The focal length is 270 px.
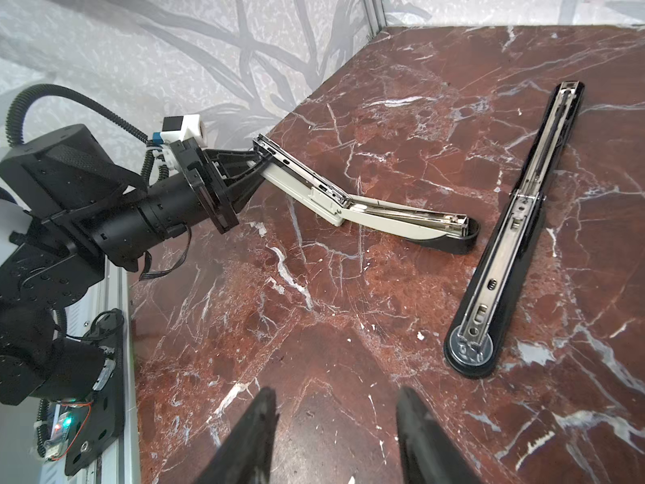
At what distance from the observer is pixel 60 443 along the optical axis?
33.5 cm

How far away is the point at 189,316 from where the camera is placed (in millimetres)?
374

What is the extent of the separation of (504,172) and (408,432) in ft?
0.93

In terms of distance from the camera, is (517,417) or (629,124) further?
(629,124)

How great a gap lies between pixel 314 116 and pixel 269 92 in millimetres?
172

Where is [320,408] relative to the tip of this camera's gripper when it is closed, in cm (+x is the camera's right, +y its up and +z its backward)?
(-0.4, -8.3, -14.0)

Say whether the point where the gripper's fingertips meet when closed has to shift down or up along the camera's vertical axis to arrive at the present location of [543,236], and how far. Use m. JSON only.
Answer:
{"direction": "up", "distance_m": 0.055}

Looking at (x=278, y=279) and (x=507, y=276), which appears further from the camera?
(x=278, y=279)

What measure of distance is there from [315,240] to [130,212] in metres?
0.20

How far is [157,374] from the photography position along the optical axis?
343mm

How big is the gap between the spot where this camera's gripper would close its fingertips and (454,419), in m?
0.15

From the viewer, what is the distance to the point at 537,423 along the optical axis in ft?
0.55

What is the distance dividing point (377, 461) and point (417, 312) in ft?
0.36

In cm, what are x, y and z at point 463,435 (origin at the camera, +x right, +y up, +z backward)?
(9.7, -12.4, -18.2)

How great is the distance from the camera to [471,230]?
246 millimetres

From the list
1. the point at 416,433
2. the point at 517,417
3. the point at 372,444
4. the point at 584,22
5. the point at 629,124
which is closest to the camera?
the point at 416,433

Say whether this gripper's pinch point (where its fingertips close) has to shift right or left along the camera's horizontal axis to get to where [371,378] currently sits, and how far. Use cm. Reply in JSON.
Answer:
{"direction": "right", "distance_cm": 3.9}

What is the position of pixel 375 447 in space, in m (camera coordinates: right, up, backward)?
(0.040, -0.144, -0.201)

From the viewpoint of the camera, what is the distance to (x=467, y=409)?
188mm

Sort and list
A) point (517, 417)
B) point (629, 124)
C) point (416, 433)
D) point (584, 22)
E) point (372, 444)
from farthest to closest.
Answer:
point (584, 22), point (629, 124), point (372, 444), point (517, 417), point (416, 433)

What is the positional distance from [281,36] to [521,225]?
0.59 m

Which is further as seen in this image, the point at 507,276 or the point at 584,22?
the point at 584,22

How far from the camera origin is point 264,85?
0.61 meters

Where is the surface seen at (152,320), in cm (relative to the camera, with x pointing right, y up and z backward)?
(-24.5, -10.7, -40.5)

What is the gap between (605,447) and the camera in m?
0.15

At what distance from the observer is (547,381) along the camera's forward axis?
17.7 cm

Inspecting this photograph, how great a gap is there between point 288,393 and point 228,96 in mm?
560
